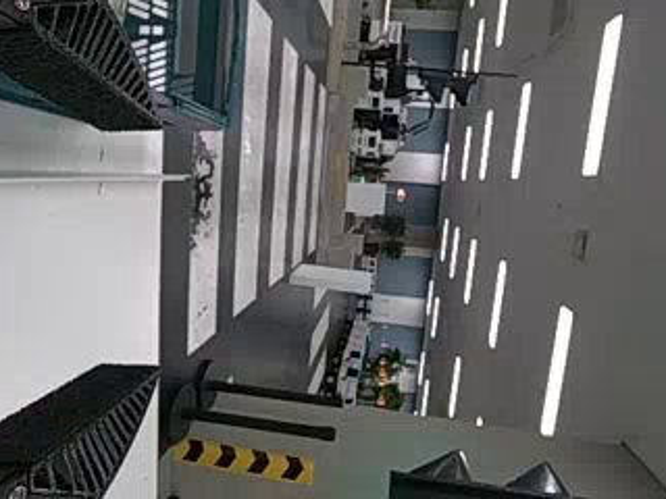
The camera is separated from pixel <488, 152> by 8.083 m.
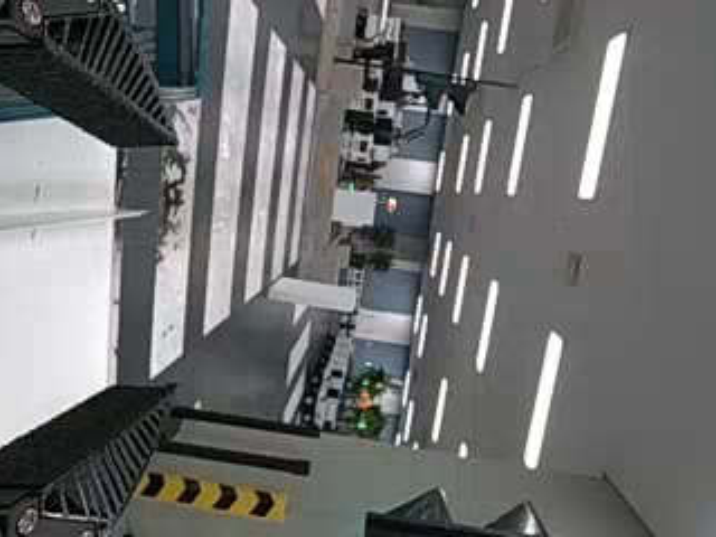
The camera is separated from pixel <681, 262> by 2.620 m.
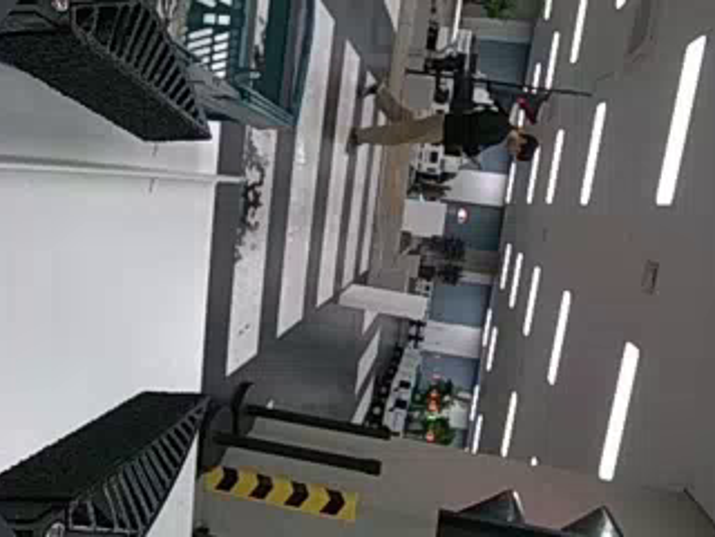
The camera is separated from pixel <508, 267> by 12.105 m.
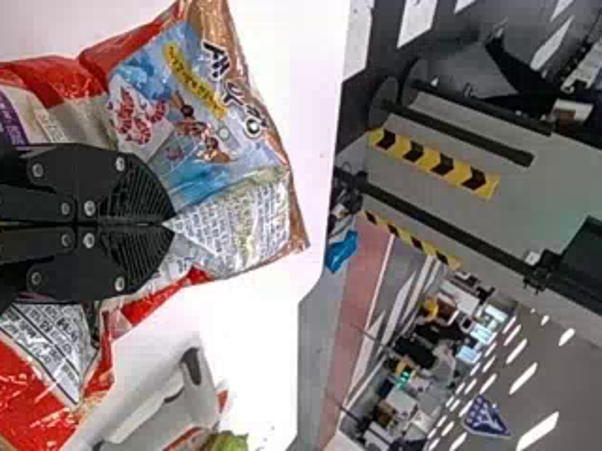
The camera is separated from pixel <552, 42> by 6.278 m.
